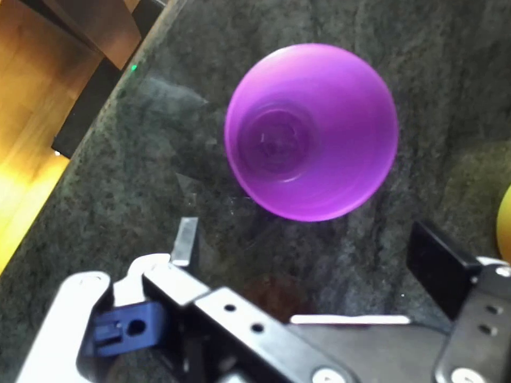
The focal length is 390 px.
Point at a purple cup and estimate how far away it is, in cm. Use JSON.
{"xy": [313, 128], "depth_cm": 24.6}
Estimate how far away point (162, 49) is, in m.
0.25
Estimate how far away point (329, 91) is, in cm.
19.9
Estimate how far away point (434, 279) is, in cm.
14.0
